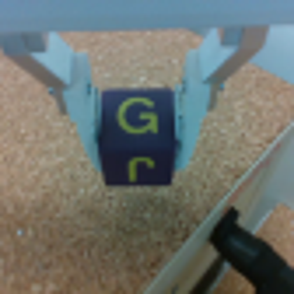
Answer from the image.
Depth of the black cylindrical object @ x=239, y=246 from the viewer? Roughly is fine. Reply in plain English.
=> About 29 centimetres from the camera.
